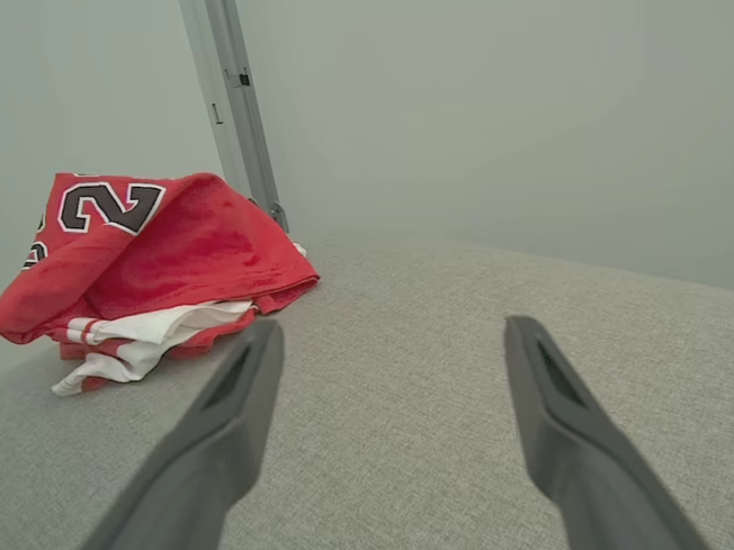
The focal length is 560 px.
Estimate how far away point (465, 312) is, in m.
0.413
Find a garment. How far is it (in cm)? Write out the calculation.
Location: (151, 245)
Edge pixels: (38, 234), (277, 310)
Apparent span = √((277 - 38)² + (310 - 234)²) = 251 px
Actual span ≈ 18.7 cm
Depth = focal length × actual span / apparent span = 560 × 18.7 / 251 = 41.7 cm
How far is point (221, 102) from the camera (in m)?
0.964
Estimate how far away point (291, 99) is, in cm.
99.8
